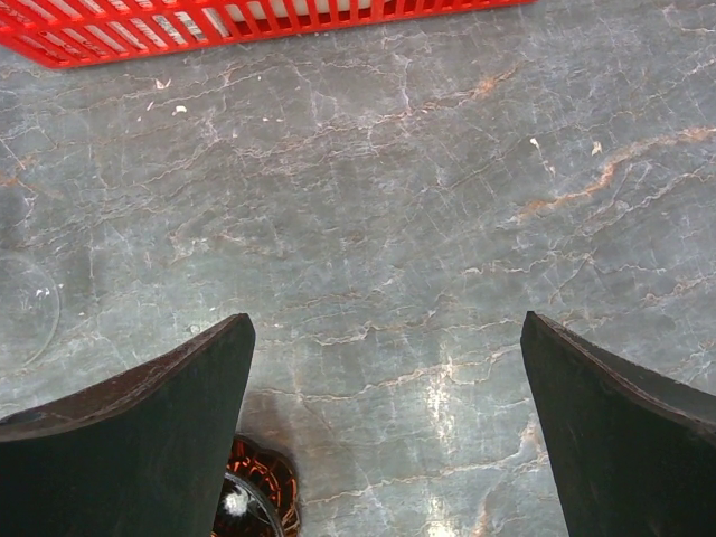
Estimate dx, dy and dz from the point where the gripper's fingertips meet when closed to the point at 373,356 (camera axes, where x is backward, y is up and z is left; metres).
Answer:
(-0.197, -0.045, -0.002)

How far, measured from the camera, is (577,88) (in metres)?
0.356

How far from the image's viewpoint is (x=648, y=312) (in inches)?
13.28

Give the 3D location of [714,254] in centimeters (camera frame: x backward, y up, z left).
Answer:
(-33.8, 1.1, -26.6)

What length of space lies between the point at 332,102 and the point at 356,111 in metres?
0.019

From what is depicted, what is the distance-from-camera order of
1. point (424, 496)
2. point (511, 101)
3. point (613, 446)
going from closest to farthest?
point (613, 446)
point (424, 496)
point (511, 101)

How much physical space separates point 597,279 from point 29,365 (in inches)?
16.37

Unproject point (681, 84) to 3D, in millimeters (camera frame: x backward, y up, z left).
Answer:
(-351, 142, -250)

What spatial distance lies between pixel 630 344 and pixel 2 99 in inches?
19.74

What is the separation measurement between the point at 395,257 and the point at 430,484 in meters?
0.163

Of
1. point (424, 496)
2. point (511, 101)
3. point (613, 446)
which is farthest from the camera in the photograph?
point (511, 101)

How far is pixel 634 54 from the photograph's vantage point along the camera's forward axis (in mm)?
356

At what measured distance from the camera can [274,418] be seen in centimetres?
34.6

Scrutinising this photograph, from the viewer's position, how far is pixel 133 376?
100 mm

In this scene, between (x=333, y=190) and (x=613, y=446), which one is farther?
(x=333, y=190)

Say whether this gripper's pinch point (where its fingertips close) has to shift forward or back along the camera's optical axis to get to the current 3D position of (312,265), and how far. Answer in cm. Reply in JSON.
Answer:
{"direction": "forward", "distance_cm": 20.6}

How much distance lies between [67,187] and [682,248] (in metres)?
0.459

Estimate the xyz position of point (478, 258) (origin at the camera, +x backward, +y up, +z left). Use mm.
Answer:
(-348, 7, -89)

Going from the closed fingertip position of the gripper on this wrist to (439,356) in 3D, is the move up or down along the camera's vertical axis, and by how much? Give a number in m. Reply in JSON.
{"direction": "down", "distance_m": 0.045}

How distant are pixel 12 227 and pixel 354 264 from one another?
252 millimetres

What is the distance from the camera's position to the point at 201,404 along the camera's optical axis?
112 millimetres

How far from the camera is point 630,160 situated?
0.348 meters

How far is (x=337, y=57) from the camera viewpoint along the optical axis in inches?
14.51

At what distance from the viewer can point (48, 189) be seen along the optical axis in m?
0.371

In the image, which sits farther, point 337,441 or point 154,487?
point 337,441

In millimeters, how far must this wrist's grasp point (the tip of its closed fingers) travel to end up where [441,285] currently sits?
206
